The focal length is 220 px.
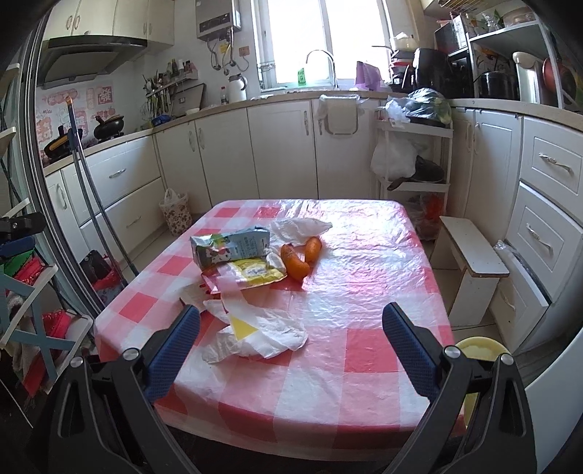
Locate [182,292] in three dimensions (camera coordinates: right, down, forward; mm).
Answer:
(-162, 71, 301)

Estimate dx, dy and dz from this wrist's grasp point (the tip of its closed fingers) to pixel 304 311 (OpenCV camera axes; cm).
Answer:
(1.4, 4.6, 13.8)

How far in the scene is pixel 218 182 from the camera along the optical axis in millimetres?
1385

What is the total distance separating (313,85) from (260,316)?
1760 mm

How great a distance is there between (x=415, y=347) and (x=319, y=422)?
0.133 metres

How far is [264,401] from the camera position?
0.548 ft

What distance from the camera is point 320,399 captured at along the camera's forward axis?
165mm

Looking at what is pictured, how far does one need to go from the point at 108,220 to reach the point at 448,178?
149.0 centimetres

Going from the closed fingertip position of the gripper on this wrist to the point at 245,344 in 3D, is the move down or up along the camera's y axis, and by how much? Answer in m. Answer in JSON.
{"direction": "down", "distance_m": 0.064}

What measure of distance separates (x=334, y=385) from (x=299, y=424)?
0.050 m

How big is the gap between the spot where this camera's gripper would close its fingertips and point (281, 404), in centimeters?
11.3

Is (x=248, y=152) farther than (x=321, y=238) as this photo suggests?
Yes

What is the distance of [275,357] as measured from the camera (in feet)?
0.698

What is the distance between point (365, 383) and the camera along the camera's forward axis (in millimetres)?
172

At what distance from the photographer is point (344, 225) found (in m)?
0.445

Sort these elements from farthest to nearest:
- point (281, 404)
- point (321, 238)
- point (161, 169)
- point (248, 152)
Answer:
point (161, 169)
point (248, 152)
point (321, 238)
point (281, 404)

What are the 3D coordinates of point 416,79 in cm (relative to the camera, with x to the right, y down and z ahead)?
(68.8, -90.4, 83.8)

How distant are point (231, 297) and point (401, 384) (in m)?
0.195

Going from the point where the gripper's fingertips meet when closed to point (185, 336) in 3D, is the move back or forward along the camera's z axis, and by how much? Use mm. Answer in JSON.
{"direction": "back", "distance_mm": 39}

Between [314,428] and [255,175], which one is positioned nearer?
[314,428]

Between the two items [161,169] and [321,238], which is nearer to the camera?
[321,238]

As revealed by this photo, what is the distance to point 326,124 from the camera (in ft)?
3.345

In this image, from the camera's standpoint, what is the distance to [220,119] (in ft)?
3.779

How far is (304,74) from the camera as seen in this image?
53.76 inches

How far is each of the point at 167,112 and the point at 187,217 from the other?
1008mm

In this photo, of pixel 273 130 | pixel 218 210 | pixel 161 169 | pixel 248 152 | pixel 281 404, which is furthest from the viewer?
pixel 161 169

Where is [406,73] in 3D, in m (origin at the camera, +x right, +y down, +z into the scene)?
(0.652, -0.970, 0.868)
